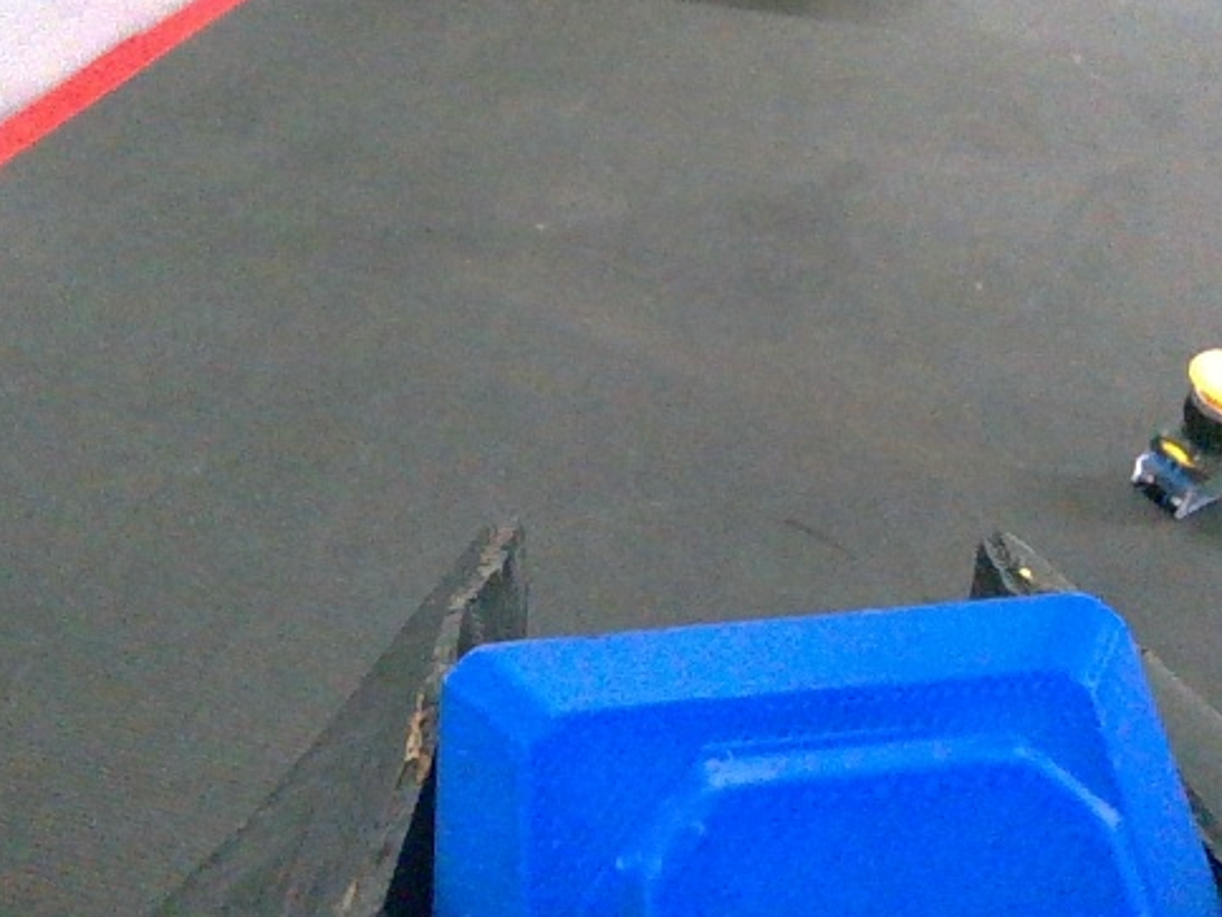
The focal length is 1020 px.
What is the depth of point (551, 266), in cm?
63.3
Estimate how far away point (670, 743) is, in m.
0.06
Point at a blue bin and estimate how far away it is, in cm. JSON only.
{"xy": [948, 766], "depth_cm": 6.0}
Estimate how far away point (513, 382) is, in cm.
54.5
